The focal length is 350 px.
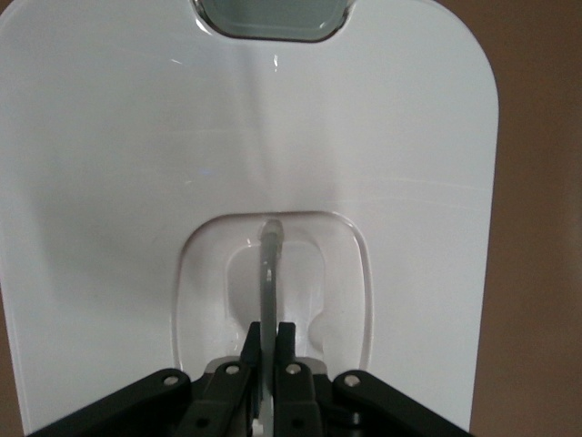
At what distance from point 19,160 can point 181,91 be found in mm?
62

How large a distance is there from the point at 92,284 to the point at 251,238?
0.221ft

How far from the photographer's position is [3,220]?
128 mm

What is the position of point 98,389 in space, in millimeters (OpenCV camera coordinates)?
(-81, 70, 146)

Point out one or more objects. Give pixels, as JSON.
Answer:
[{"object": "clear handle", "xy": [270, 264]}]

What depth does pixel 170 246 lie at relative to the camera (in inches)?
5.86

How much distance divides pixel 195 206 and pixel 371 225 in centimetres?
8.1

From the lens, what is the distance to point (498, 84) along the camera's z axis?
1.243 ft

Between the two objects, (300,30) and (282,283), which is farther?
(282,283)

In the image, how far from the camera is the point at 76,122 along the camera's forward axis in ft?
0.419

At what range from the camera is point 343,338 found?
0.172m

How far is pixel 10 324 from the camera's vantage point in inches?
5.32

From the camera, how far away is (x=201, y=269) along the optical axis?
152 millimetres

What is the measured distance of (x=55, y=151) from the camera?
0.420ft

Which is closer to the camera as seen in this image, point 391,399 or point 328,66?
point 391,399

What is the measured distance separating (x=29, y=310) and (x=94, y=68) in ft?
0.315

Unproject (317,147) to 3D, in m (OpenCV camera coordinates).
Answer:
(0.010, -0.032, 0.153)

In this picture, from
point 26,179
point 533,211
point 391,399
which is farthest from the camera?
point 533,211
